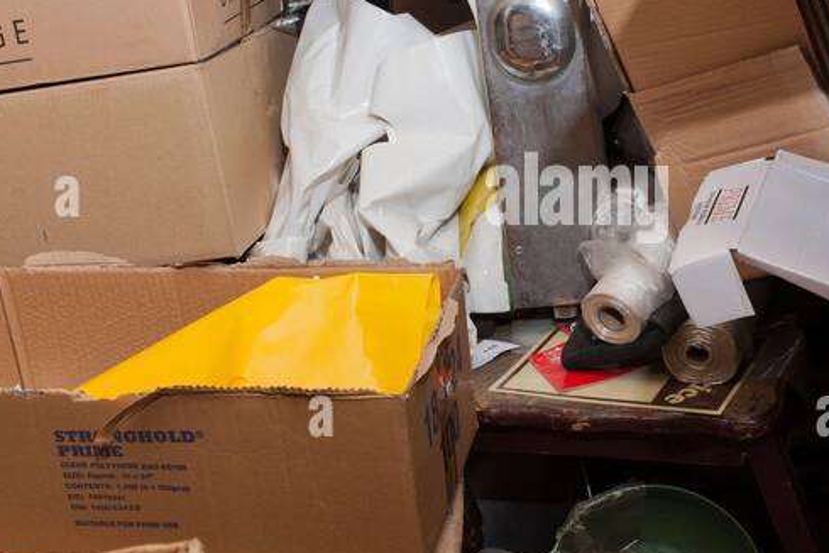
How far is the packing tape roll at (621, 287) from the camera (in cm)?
155.4
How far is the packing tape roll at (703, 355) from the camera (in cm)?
155.9
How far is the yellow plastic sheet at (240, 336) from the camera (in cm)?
140.8
